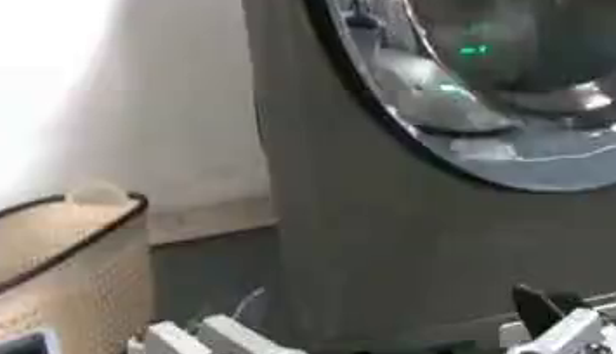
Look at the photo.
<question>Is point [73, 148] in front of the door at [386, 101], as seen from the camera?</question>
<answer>no</answer>
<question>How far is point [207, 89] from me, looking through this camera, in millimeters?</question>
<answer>Around 1435 millimeters.</answer>
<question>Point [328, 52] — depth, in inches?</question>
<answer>It's about 21.4 inches away.</answer>
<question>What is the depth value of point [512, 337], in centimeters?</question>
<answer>Close to 63.9 centimeters.</answer>
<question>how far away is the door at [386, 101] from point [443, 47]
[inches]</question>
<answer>My estimate is 3.4 inches.</answer>
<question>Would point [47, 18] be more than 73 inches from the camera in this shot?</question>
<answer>no</answer>
